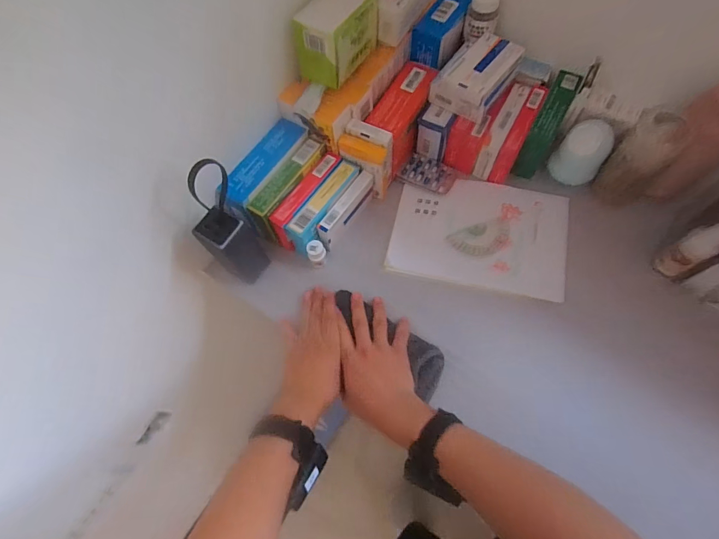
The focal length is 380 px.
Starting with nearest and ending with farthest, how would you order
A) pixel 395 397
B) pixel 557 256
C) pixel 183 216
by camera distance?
pixel 395 397
pixel 183 216
pixel 557 256

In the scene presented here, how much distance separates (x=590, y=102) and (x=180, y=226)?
1.961 feet

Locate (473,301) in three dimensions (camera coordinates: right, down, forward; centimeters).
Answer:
(16.6, 4.7, 55.5)

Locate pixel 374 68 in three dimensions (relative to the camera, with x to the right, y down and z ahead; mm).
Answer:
(21, -284, 541)

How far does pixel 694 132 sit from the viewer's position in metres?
0.473

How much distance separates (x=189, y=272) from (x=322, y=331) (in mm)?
220

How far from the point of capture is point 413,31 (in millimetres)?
567

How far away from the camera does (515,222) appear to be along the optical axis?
585 mm

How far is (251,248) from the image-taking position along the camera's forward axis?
1.898 feet

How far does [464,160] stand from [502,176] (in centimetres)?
6.5

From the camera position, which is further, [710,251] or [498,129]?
[498,129]

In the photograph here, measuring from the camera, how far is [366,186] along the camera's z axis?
1.881ft

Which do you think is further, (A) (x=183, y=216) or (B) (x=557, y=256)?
(B) (x=557, y=256)

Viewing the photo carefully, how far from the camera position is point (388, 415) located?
44.9cm

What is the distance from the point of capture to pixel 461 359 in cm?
55.8

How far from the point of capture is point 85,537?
677 mm

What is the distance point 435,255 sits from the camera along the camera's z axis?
58.0cm

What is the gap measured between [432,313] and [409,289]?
0.048 meters

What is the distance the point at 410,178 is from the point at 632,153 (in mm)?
304

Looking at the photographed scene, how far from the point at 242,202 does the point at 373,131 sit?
205 millimetres

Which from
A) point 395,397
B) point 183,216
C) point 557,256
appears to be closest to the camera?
point 395,397

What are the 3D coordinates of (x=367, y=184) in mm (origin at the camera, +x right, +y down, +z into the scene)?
(13, -127, 568)

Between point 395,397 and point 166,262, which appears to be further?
point 166,262
